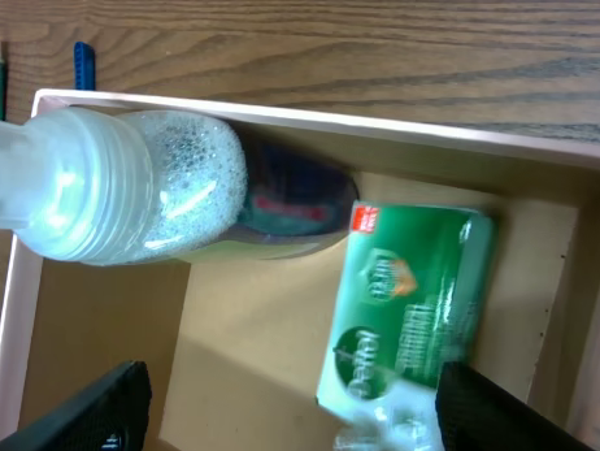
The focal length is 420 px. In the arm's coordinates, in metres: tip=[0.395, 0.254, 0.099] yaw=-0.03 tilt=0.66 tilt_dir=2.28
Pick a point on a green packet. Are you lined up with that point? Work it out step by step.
Green packet: pixel (404, 324)
Spot straight below the gripper: (377, 331)
Error right in the image ≈ 0.010 m
Error up in the image ≈ 0.003 m
Image right, in the arm's axes = (cos(yaw), sin(yaw)) = (cos(-0.03), sin(-0.03)) = (1.000, -0.030)
Image up, in the arm's axes = (-sin(yaw), cos(yaw)) = (0.030, 1.000)
Move = error right × image right + error up × image up = 0.010 × (1.000, -0.030) + 0.003 × (0.030, 1.000) = (0.010, 0.003) m
Goal = tip + move = (0.395, 0.254) + (0.010, 0.003) = (0.405, 0.257) m
Distance to move = √(0.010² + 0.003²) = 0.010 m
Lined up (within 0.02 m)? 0.010 < 0.02, so yes
